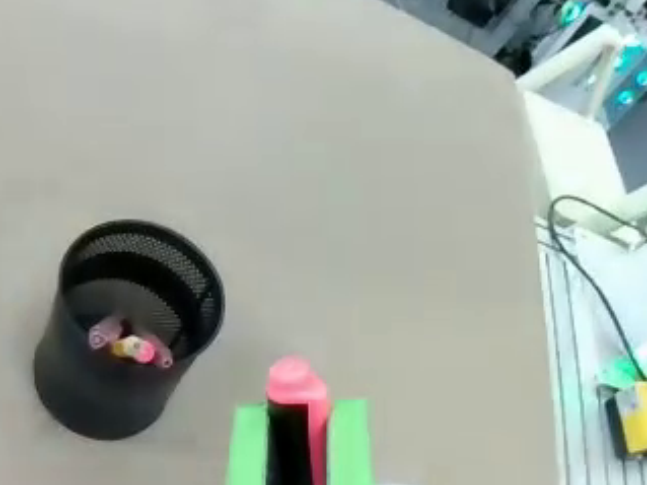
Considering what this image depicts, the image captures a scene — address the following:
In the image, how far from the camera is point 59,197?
1.545 ft

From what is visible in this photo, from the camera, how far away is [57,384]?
0.360m

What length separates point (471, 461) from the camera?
502 mm

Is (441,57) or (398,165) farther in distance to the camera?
(441,57)

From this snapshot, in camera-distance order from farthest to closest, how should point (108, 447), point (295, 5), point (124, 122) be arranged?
1. point (295, 5)
2. point (124, 122)
3. point (108, 447)

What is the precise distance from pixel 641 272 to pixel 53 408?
0.709m

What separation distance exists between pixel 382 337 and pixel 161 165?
0.204 m

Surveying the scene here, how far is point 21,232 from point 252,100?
0.242 m

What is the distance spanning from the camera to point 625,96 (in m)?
2.862

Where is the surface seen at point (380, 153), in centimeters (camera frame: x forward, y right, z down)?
(64.7, 5.0, -7.9)

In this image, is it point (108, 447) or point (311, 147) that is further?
point (311, 147)

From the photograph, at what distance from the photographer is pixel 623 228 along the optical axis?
1.043 metres

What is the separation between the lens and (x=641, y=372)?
32.50 inches

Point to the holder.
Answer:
(126, 329)

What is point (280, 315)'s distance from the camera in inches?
19.67

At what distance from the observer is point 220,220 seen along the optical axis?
1.719 feet

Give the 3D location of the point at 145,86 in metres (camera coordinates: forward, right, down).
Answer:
(0.565, -0.141, -0.124)

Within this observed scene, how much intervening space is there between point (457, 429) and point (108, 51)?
0.400 meters
